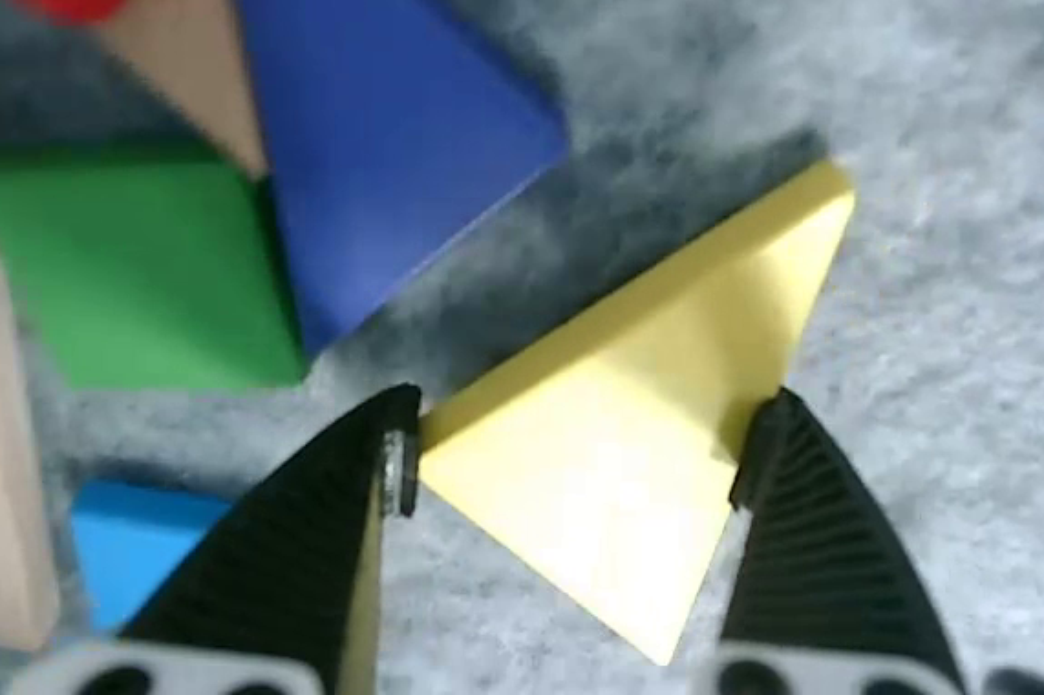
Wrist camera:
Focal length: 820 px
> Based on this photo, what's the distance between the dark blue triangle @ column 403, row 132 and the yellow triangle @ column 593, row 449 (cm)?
5.1
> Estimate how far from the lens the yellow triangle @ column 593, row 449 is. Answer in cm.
11.4
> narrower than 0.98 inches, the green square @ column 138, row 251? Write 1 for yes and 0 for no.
0
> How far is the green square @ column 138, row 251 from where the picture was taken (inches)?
4.2
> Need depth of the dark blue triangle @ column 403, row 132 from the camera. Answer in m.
0.095
